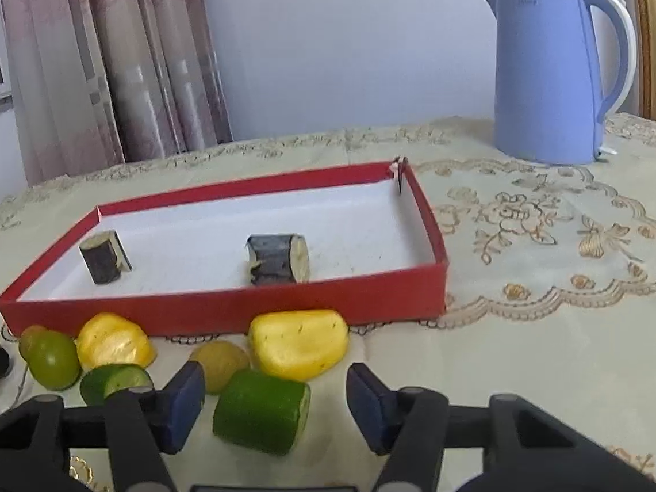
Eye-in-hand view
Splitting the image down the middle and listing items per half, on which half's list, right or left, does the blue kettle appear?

Right

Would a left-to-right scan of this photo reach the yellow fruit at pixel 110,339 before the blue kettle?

Yes

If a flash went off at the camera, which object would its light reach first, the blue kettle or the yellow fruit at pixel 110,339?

The yellow fruit

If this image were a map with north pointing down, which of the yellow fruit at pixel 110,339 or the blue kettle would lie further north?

The yellow fruit

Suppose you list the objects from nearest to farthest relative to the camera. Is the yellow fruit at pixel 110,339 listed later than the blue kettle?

No

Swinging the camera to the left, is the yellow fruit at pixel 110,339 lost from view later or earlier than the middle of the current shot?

Later

